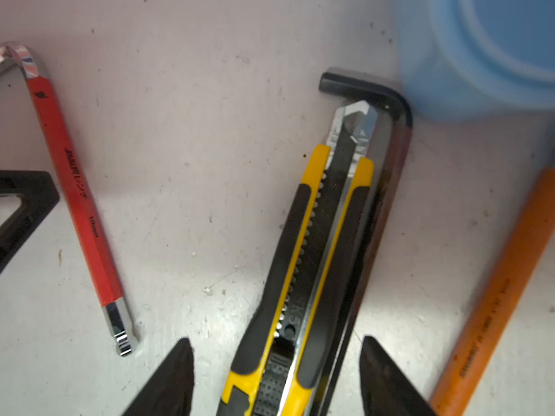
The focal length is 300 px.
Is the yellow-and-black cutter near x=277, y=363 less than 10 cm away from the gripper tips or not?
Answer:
yes
